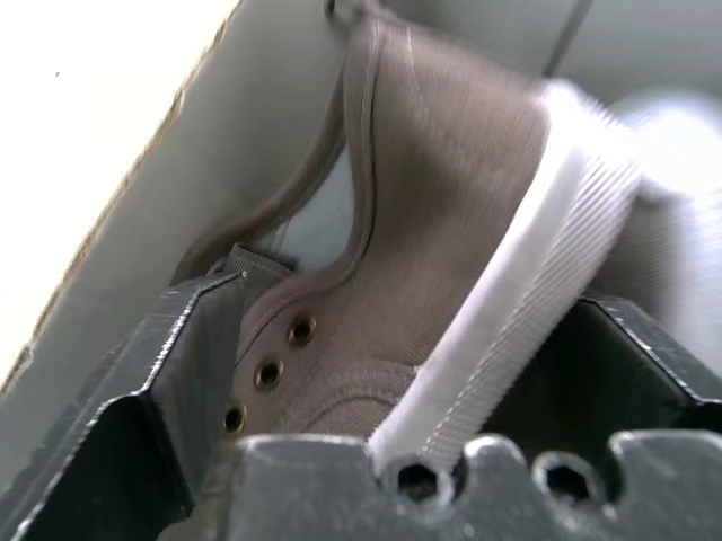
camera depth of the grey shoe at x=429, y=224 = 9.1 cm
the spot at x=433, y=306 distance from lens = 8.4 cm
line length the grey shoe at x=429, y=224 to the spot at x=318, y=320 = 3.7 cm
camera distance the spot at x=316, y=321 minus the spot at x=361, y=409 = 2.4 cm
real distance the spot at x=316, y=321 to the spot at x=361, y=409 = 3.0 cm
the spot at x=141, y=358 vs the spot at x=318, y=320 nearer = The spot at x=141, y=358
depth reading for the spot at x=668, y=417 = 6.2 cm
